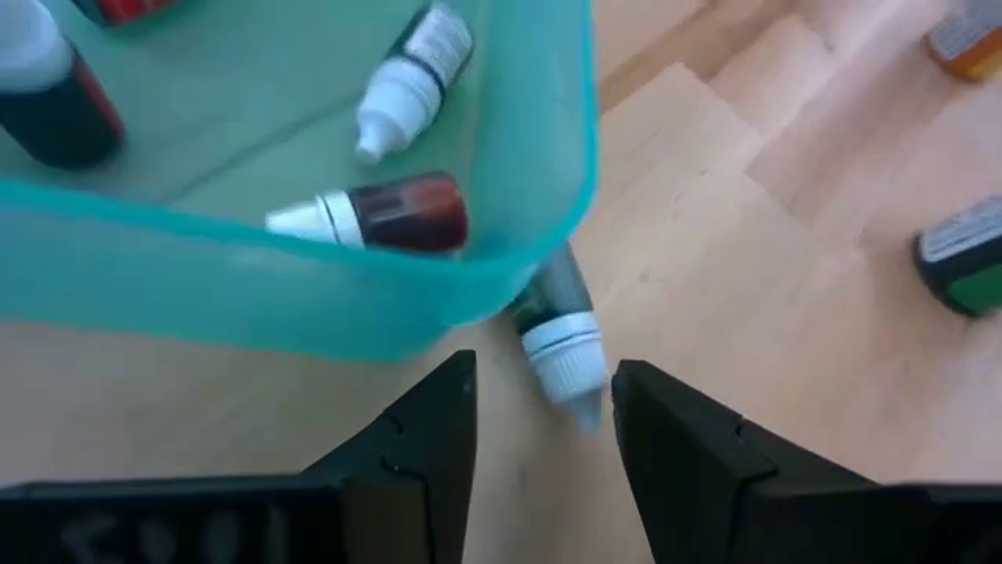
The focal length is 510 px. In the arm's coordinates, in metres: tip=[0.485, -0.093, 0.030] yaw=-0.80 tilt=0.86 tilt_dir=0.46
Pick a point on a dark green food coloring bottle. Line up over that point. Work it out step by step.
Dark green food coloring bottle: at (558, 320)
Spot straight below the gripper: (550, 377)
Error right in the image: about 0.001 m
Error up in the image: about 0.012 m
Image right, in the arm's axes = (cos(yaw), sin(yaw)) = (cos(-0.80), sin(-0.80)) = (0.697, -0.717)
Image up, in the arm's axes = (-sin(yaw), cos(yaw)) = (0.717, 0.697)
Move = error right * image right + error up * image up = 0.001 * (0.697, -0.717) + 0.012 * (0.717, 0.697) = (0.009, 0.008) m
New position = tip + move = (0.485, -0.093) + (0.009, 0.008) = (0.494, -0.085) m
Distance to move = sqrt(0.009^2 + 0.008^2) = 0.012 m
Lined up before the move (within 0.02 m)? 0.012 < 0.02, so yes
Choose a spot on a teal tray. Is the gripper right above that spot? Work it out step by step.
Teal tray: at (315, 298)
Spot straight below the gripper: (550, 377)
Error right in the image: about -0.050 m
Error up in the image: about 0.002 m
Image right, in the arm's axes = (cos(yaw), sin(yaw)) = (cos(-0.80), sin(-0.80)) = (0.697, -0.717)
Image up, in the arm's axes = (-sin(yaw), cos(yaw)) = (0.717, 0.697)
Move = error right * image right + error up * image up = -0.050 * (0.697, -0.717) + 0.002 * (0.717, 0.697) = (-0.033, 0.037) m
New position = tip + move = (0.485, -0.093) + (-0.033, 0.037) = (0.452, -0.056) m
Distance to move = sqrt((-0.033)^2 + 0.037^2) = 0.050 m
Lined up (within 0.02 m)? 0.050 >= 0.02, so no
